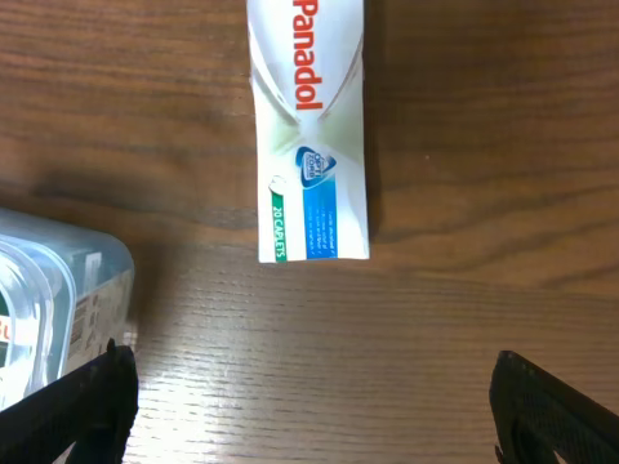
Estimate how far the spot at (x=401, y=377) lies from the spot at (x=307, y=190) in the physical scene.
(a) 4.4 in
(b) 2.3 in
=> a
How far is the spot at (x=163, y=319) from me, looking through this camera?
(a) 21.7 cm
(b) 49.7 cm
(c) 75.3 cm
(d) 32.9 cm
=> a
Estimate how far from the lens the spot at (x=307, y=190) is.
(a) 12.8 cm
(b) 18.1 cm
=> b
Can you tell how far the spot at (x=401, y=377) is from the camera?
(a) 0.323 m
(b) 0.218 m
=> b
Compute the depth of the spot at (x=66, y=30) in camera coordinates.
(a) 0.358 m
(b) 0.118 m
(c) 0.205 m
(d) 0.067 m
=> c
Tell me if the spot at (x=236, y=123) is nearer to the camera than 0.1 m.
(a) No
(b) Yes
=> a
